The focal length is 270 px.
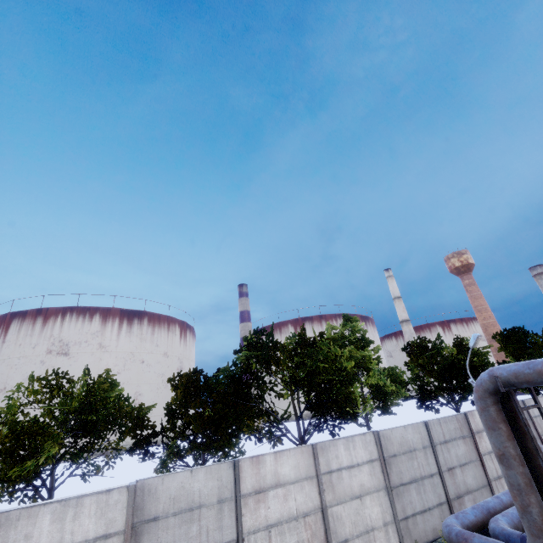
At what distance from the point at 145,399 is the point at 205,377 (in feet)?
202

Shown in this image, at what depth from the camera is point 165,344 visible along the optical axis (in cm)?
7206

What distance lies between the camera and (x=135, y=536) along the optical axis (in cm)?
684

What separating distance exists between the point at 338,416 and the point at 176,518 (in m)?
8.81

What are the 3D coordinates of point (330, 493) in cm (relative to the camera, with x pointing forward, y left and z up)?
(921, -200, -753)

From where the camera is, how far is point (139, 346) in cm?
6612

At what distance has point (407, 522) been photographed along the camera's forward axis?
9828 mm

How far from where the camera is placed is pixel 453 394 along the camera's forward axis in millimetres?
20266

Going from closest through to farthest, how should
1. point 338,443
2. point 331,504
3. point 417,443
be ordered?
point 331,504 < point 338,443 < point 417,443

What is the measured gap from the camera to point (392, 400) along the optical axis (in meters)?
18.6

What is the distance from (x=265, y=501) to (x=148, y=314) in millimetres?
70329

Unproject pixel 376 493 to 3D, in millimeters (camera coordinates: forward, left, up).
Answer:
(9852, -3802, -8051)

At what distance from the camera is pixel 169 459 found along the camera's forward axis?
39.8 feet

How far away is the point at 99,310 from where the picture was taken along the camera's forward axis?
2539 inches

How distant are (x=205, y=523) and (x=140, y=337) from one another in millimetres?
67632

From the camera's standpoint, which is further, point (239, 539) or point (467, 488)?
point (467, 488)

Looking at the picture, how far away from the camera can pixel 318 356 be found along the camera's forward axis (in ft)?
38.5

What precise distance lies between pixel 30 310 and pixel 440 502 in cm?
7938

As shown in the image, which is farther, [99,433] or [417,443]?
[99,433]

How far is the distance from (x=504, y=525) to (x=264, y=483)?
276 inches

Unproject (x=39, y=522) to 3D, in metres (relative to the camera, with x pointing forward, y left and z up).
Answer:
(6.16, 5.27, -5.69)

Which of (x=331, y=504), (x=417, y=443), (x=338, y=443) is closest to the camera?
(x=331, y=504)

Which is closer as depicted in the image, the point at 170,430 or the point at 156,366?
the point at 170,430
